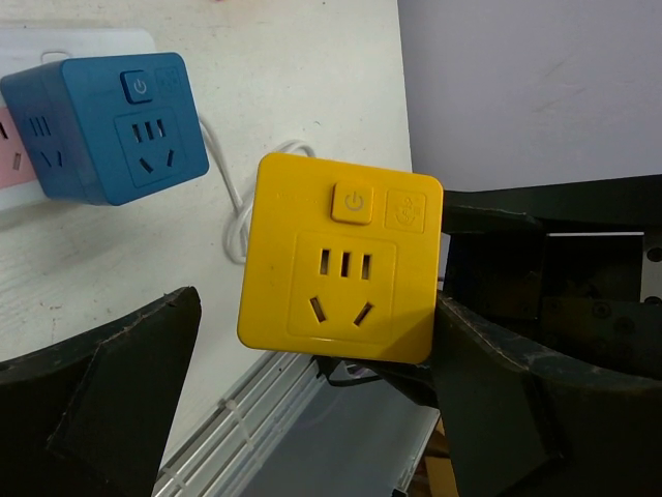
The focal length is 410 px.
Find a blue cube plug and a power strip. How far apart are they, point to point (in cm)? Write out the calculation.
Blue cube plug: at (109, 128), depth ≈ 16.7 cm
Power strip: at (26, 49), depth ≈ 18.8 cm
Offset in the image plane ≈ 6.7 cm
Depth offset = 18.8 - 16.7 = 2.1 cm
Straight-line distance = √(offset in the image plane² + depth offset²) = √(6.7² + 2.1²) = 7.0 cm
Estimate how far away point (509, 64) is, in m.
0.568
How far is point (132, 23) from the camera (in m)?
0.258
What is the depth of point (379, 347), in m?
0.121
